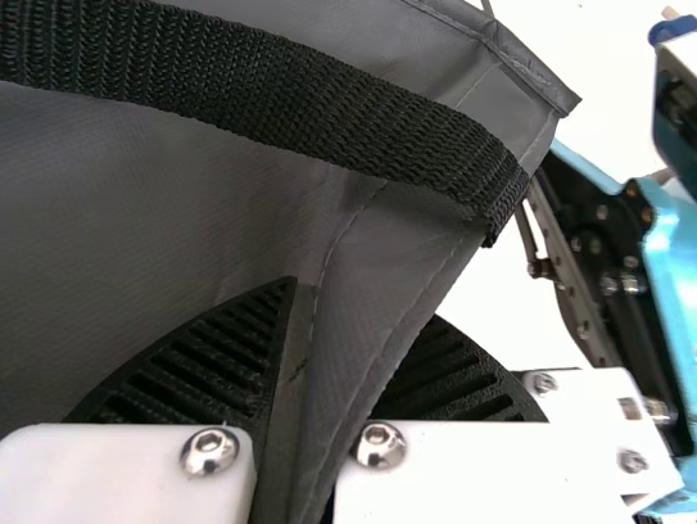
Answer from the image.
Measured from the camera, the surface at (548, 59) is 23.2 in away.
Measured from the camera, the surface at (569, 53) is 24.5 in away.
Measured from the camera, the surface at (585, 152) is 23.5 in away.
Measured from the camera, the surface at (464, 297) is 16.8 in away.
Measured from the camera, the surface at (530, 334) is 18.4 in away.
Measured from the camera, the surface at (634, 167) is 26.2 in away.
